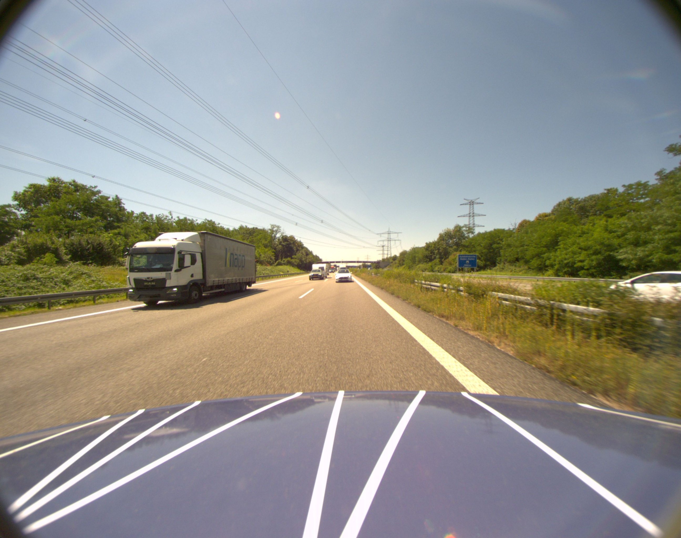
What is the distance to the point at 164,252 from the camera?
10.8 meters

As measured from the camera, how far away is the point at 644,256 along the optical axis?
2256cm

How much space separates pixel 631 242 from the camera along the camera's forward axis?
85.7 feet

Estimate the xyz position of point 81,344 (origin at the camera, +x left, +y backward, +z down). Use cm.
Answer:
(634, -581, 177)

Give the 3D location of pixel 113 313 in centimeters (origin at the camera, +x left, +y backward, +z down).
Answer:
(1014, -1063, 184)

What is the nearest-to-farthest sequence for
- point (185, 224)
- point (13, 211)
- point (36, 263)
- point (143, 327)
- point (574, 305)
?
point (574, 305), point (143, 327), point (36, 263), point (13, 211), point (185, 224)

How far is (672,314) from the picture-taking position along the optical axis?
10.2 ft

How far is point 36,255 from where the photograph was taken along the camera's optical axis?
1834cm

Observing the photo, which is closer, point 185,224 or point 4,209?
point 4,209

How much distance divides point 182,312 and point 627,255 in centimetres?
3866

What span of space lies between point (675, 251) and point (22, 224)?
7888cm

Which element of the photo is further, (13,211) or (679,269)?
(13,211)

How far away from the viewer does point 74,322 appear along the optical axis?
8520 millimetres

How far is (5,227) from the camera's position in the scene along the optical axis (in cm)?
3245

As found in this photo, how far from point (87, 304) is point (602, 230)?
49.8m

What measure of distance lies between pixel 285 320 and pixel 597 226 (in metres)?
43.9

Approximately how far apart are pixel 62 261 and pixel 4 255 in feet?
9.78

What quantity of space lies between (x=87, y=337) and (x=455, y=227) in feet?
231

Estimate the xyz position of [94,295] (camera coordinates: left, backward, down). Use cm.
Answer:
(1343, -1300, 127)

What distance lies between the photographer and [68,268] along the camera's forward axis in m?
18.5

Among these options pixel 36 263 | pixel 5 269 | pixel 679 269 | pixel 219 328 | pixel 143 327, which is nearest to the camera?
pixel 219 328

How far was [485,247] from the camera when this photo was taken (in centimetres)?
5922
